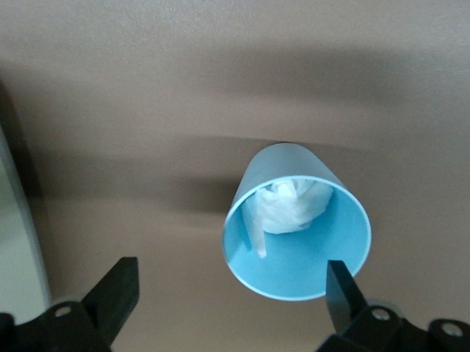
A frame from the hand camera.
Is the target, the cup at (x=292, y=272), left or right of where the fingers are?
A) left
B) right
B)
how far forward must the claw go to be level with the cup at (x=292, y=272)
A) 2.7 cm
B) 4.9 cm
A)
